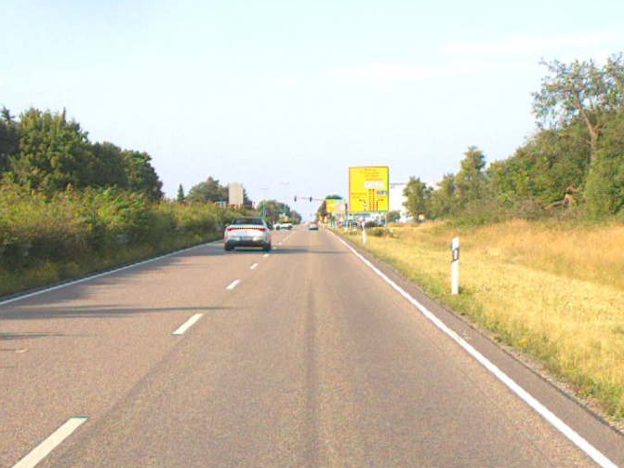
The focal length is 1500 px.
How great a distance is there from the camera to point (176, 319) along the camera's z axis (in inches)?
881

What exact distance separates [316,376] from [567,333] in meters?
5.91

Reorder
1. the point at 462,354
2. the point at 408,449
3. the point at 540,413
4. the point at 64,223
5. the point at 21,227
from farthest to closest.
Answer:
the point at 64,223 → the point at 21,227 → the point at 462,354 → the point at 540,413 → the point at 408,449

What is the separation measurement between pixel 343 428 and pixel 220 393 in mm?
2383

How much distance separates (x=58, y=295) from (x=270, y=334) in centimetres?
1073

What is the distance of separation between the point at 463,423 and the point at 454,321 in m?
10.9

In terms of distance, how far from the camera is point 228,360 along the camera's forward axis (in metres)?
16.2

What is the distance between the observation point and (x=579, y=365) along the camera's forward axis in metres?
15.3

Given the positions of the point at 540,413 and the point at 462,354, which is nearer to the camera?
the point at 540,413

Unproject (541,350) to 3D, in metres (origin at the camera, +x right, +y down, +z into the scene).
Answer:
(2.74, 1.32, 17.86)

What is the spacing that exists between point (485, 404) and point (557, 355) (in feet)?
13.6

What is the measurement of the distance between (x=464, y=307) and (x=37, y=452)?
54.1 feet

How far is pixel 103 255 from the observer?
4418 centimetres

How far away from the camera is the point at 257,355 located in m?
16.8

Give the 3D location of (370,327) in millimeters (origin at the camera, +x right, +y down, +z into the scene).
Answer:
(813, 1239, 20889)

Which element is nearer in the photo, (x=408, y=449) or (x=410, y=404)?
(x=408, y=449)

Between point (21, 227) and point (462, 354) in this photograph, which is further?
point (21, 227)

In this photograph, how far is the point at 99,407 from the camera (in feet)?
39.7

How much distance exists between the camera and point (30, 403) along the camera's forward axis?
12.4 m

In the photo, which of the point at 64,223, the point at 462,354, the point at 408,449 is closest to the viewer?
the point at 408,449

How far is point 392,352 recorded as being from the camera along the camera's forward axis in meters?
17.3

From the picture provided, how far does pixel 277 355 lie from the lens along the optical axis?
16.7m

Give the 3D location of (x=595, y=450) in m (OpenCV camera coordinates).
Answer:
(1.90, 1.38, 10.04)
